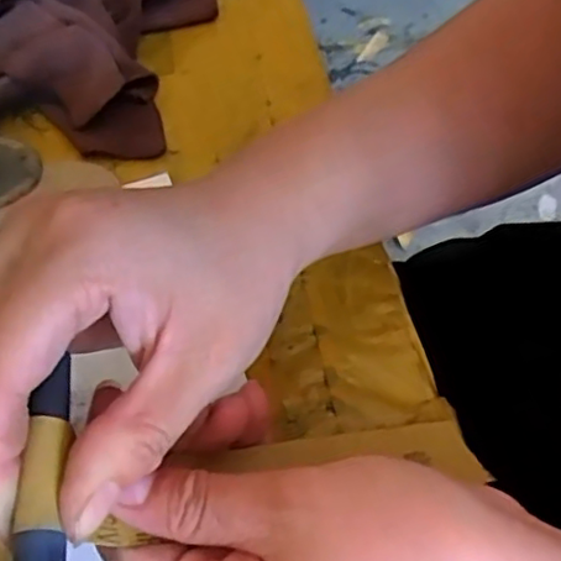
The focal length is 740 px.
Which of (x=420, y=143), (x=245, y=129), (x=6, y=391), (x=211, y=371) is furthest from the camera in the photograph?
(x=245, y=129)

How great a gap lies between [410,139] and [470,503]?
136 mm

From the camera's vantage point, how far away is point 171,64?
0.411 meters

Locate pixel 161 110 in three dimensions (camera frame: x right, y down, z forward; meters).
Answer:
(-0.062, -0.088, 0.385)

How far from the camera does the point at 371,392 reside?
293 millimetres

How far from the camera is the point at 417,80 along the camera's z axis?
0.987ft

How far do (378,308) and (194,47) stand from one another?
0.196 meters

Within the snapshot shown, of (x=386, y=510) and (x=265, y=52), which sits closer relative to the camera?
(x=386, y=510)

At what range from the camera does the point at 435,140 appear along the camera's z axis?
276 mm

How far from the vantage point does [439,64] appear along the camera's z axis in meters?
0.306

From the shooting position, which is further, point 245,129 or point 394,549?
point 245,129

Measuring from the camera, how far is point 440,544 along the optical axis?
173 mm

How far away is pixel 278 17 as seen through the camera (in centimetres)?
43.4

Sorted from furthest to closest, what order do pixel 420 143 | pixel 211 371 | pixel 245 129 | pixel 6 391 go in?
pixel 245 129, pixel 420 143, pixel 211 371, pixel 6 391

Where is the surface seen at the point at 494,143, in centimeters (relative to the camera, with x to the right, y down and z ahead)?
(8.2, -5.2, 29.8)

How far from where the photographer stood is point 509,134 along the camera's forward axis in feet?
0.991

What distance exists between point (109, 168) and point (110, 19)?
9.4 centimetres

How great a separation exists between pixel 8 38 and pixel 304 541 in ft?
1.028

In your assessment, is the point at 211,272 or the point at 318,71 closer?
the point at 211,272

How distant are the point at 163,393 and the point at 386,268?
0.541 feet

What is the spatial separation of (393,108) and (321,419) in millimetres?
120

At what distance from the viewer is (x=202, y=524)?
18.9cm

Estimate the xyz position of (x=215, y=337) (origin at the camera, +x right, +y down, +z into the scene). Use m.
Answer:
(-0.018, 0.015, 0.198)
